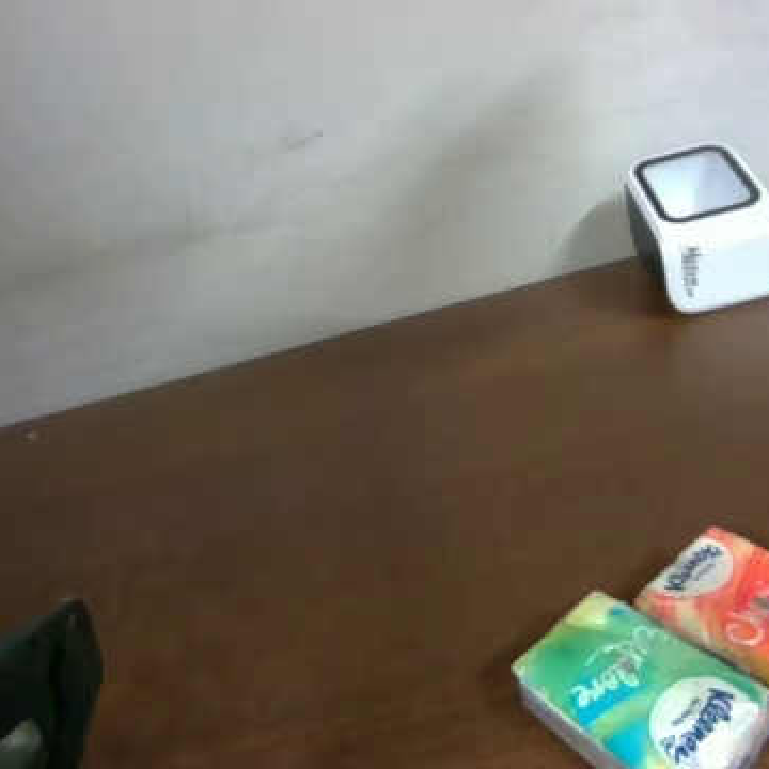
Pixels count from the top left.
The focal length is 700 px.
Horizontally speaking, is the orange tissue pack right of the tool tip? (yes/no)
Yes
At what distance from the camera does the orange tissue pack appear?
26.3 centimeters from the camera.
